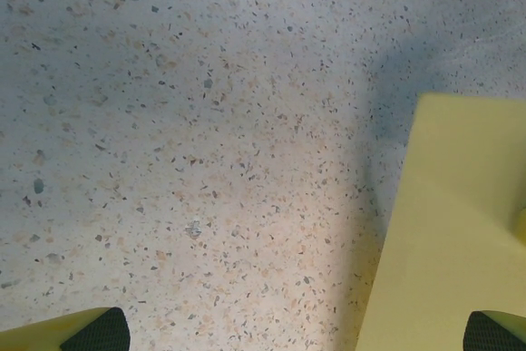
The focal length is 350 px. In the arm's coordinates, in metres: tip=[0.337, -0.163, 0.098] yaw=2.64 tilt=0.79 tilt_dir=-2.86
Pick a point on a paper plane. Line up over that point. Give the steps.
Paper plane: pixel (454, 251)
Where the gripper would land: (187, 278)
Error right in the picture ~ 0.107 m
Error up in the picture ~ 0.012 m
Picture right, in the arm's axes = (cos(yaw), sin(yaw)) = (cos(2.64), sin(2.64)) = (-0.877, 0.481)
Picture up, in the arm's axes = (-sin(yaw), cos(yaw)) = (-0.481, -0.877)
Move = error right * picture right + error up * picture up = 0.107 * (-0.877, 0.481) + 0.012 * (-0.481, -0.877) = (-0.100, 0.041) m
Goal = tip + move = (0.337, -0.163) + (-0.100, 0.041) = (0.237, -0.122) m
Length of the move = sqrt((-0.100)**2 + 0.041**2) = 0.108 m
Lined up before the move (within 0.02 m)? 0.108 >= 0.02, so no
